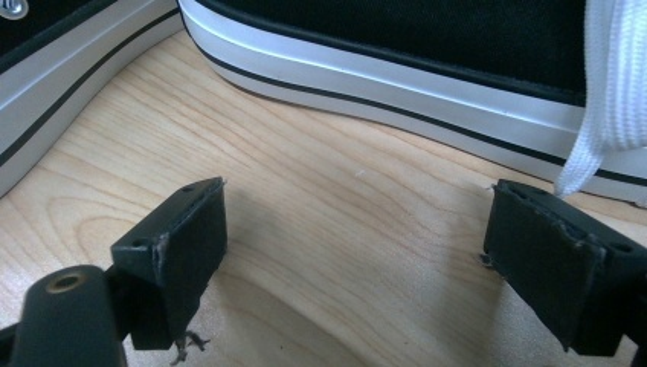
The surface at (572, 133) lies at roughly 9.2 centimeters from the camera.
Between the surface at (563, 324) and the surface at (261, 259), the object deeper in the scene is the surface at (261, 259).
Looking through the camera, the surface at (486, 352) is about 9.1 centimeters away.
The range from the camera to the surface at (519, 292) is 7.7 centimeters.
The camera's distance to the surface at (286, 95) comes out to 12.0 centimeters.
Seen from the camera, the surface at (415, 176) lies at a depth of 11.4 centimeters.
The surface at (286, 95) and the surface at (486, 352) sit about 10.2 centimeters from each other.
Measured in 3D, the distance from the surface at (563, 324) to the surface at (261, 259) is 7.6 centimeters.
